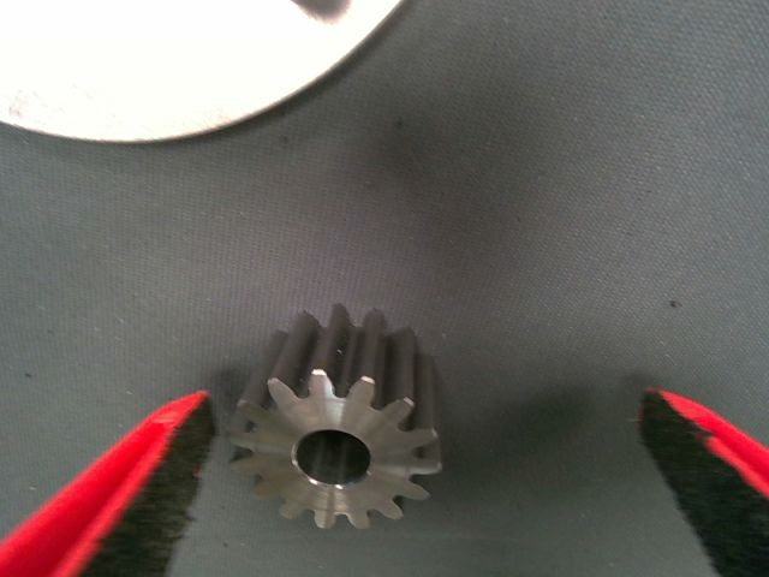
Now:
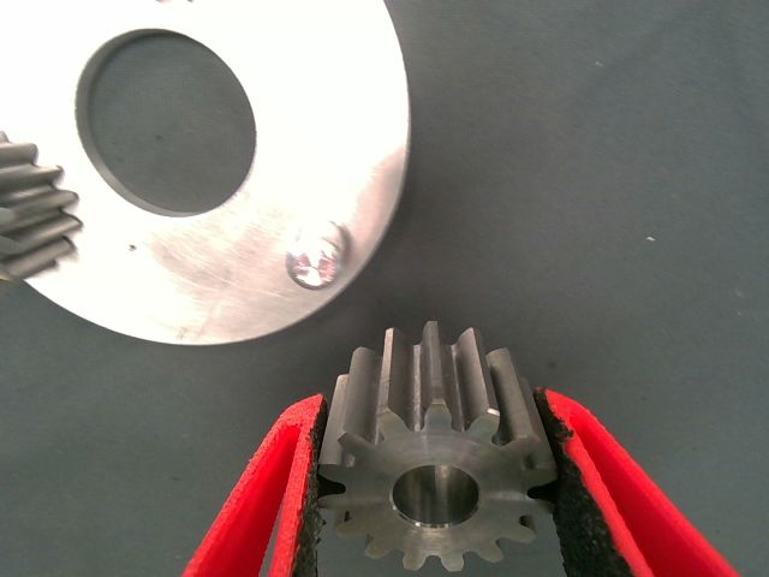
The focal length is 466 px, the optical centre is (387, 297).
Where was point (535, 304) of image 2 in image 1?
[665, 181]
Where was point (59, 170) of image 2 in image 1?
out of view
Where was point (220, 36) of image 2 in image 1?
out of view
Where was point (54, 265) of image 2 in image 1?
out of view
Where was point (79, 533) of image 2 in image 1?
out of view
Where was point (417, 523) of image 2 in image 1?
moved
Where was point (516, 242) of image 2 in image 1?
[671, 43]
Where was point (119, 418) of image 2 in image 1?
out of view
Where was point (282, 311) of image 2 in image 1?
[208, 92]
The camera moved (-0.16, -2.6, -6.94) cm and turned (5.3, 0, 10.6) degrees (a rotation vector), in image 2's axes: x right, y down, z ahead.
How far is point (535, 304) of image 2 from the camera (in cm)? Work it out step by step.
Match in image 1: (665, 181)
Lens distortion: small
With the camera's turn undone = (665, 181) rotated by (-5.3, 0, -10.6) degrees = (637, 178)
Parallax in y = 178 - 304 = -126 px
Pixels from centre = 178 - 297 = -119 px
Depth = (focal length * move down - pixels from centre * move ahead) / parallax = (466 * (-2.6) - (-119) * (-6.94)) / (-126) = (-1211.6 - 825.86) / (-126) = -2037.46 / (-126) = 16.2 cm
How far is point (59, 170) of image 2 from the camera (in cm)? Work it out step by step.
Match in image 1: out of view, so can't triangulate
Depth by eye ~ 13.1 cm
